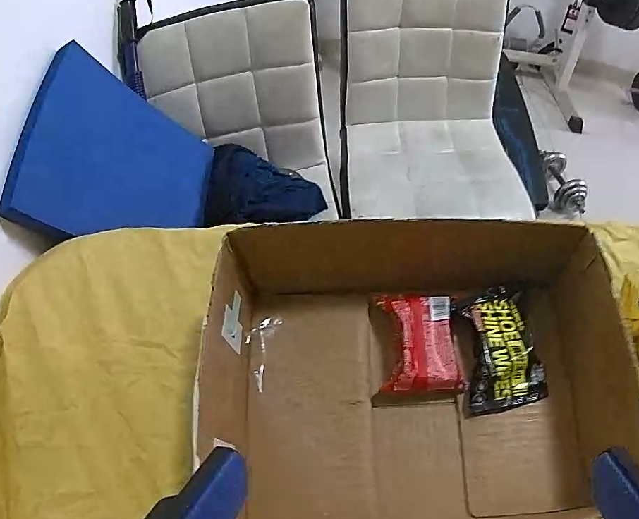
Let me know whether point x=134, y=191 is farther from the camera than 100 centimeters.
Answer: Nope.
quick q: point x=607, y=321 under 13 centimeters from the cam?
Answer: Nope.
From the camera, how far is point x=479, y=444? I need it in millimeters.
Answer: 337 millimeters, roughly.
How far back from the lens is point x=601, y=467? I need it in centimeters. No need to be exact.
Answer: Point x=601, y=467 sits about 8 centimeters away.
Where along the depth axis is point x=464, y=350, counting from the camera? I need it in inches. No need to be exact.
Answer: Maybe 15 inches.
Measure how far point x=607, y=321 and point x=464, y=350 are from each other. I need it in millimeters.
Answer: Roughly 140 millimeters.
